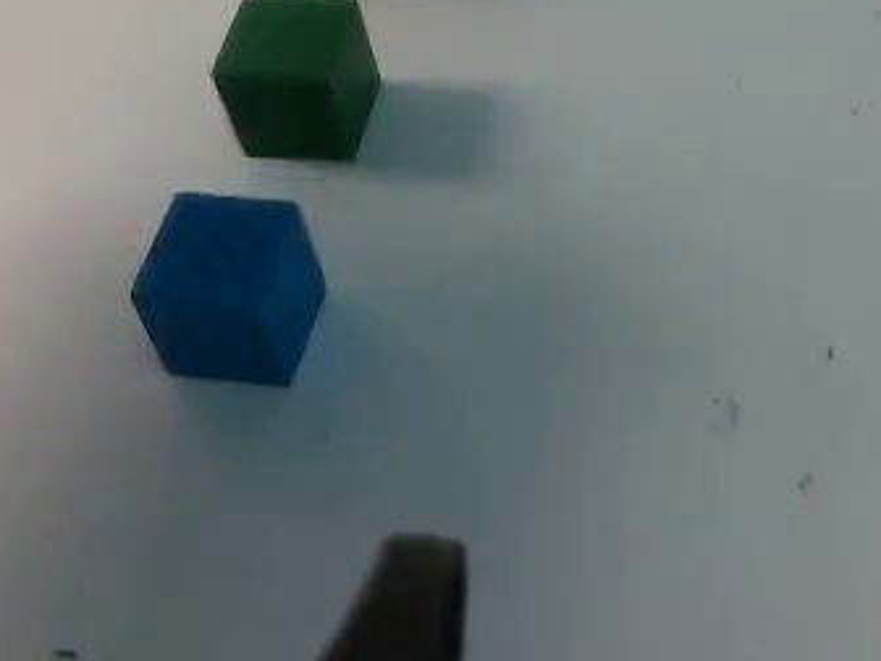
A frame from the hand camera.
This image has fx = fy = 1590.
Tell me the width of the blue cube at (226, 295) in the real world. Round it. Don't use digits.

Three inches

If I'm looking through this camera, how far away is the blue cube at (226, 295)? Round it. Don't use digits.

Twenty-two inches

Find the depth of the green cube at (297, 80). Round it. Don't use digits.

Twenty-five inches

